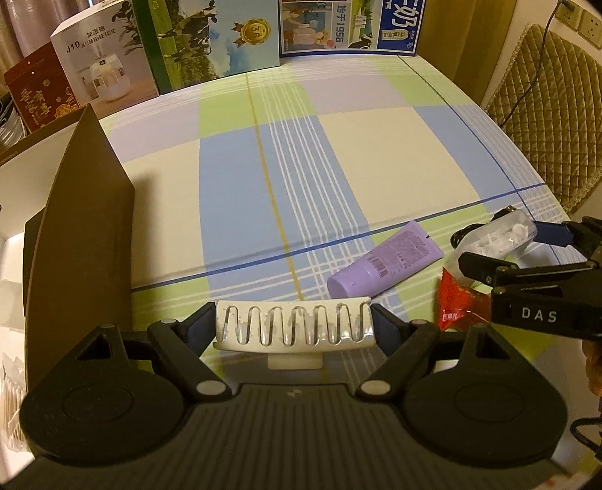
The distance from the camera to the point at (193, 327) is 4.1 inches.
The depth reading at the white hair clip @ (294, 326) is 5.0 inches.
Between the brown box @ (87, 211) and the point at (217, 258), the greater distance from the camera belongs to the point at (217, 258).
